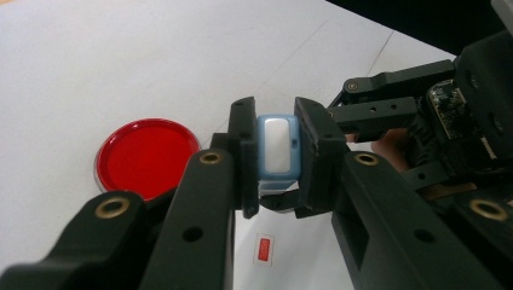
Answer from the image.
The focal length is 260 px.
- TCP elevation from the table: 112 mm
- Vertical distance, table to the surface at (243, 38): 0 mm
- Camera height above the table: 196 mm
